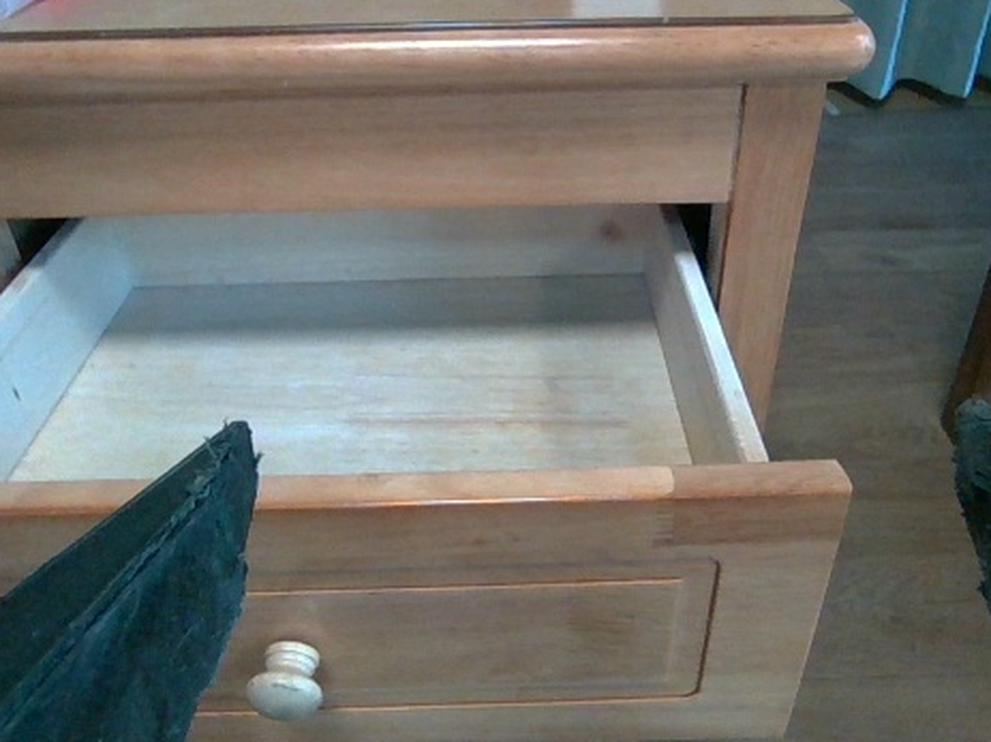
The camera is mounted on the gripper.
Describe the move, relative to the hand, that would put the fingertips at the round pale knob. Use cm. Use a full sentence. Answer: For the jaws to reach the round pale knob, they need to travel 8.3cm left, 18.4cm down and 8.5cm forward.
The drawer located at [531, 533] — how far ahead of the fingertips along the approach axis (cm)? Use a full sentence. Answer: Along the tool axis, the drawer sits beyond the tool tip by 10.6cm.
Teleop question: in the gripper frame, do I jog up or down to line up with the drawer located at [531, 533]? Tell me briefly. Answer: It's down in the gripper's frame.
